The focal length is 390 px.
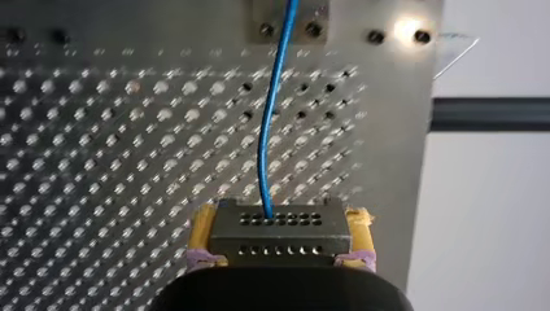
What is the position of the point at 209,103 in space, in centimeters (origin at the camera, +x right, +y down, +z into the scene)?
(-4.8, -4.6, 28.0)

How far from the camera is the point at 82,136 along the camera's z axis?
29.0cm

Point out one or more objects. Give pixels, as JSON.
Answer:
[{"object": "small bracket", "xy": [286, 20]}, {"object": "grey connector", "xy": [279, 230]}, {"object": "blue cable", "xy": [263, 141]}]

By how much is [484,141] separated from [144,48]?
275 millimetres

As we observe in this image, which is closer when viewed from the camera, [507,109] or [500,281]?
[507,109]

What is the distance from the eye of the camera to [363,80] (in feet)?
0.90

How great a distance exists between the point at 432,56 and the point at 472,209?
0.16 meters

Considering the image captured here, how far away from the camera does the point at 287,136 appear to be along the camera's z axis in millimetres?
288

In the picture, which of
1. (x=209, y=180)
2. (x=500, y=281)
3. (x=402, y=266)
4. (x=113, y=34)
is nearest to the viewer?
(x=113, y=34)

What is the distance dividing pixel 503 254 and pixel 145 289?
0.33 m

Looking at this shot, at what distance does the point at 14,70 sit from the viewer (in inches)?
10.76

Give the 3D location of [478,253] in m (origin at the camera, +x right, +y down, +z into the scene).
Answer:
(0.190, 0.082, 0.370)

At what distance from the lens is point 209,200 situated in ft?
1.01

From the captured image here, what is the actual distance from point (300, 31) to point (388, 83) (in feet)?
0.23

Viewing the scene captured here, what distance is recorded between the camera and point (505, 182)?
342 millimetres

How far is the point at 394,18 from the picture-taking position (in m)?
0.26

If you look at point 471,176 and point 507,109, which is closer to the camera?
point 507,109

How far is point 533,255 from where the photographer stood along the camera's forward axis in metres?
0.37
